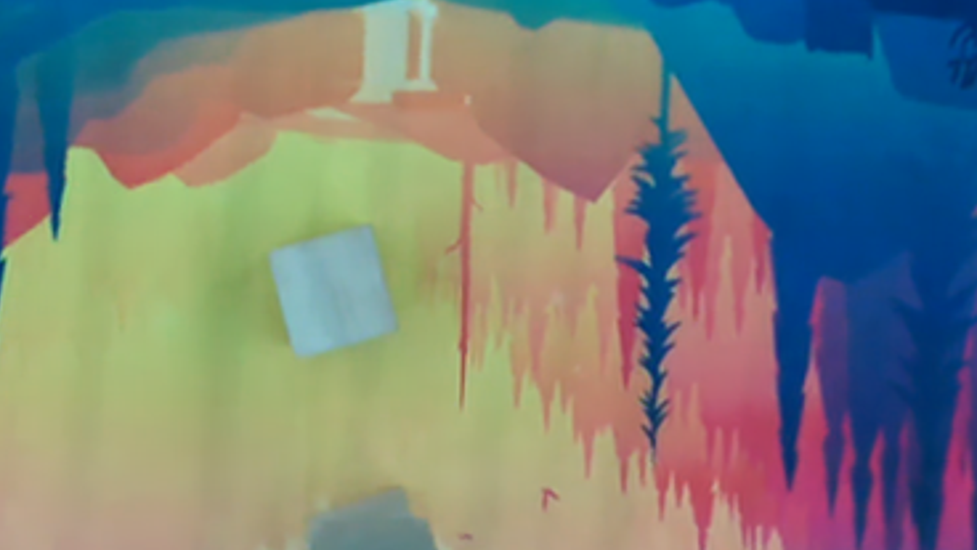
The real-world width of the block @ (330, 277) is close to 2.8 cm.
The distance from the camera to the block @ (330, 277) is 32.6 cm.
